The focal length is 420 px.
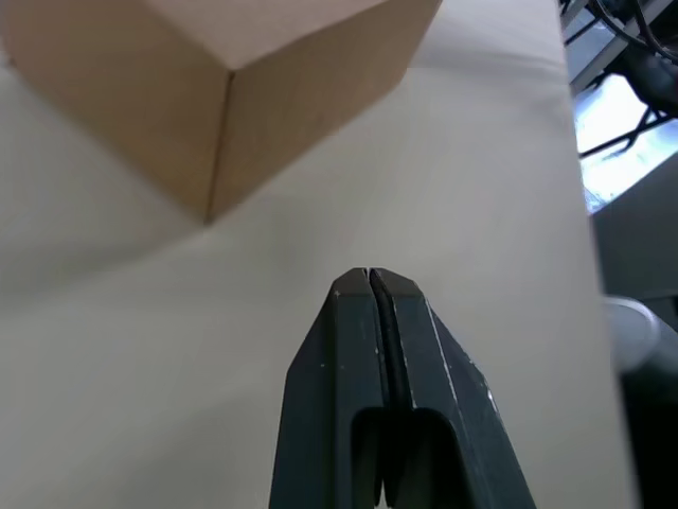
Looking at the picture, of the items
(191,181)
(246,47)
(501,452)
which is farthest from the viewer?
(191,181)

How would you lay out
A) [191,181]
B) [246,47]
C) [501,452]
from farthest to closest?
[191,181]
[246,47]
[501,452]

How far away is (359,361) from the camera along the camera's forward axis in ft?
0.206

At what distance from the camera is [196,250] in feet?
0.424

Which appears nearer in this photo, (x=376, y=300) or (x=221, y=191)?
(x=376, y=300)

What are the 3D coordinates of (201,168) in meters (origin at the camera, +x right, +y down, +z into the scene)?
(-0.040, -0.025, 0.121)

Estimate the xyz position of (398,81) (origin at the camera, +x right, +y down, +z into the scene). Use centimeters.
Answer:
(3.1, -9.0, 21.5)

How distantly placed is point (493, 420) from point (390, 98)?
184mm

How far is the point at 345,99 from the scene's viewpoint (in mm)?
172

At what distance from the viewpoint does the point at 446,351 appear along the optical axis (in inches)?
2.59

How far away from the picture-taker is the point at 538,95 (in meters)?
0.266

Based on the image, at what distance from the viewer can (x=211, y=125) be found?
0.346 feet

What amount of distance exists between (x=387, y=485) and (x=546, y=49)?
342 mm

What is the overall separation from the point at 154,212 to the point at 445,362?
106mm

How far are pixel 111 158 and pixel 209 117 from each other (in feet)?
0.189

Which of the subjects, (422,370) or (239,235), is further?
(239,235)

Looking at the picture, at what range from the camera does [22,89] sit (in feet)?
0.477

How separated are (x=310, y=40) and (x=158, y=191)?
2.74 inches

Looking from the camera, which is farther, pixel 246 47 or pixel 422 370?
pixel 246 47

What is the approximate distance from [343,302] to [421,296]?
14mm

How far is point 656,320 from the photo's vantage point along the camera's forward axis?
34.0 centimetres

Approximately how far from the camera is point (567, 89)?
28.6cm

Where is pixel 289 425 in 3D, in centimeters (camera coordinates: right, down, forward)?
(-0.7, 2.4, 5.9)
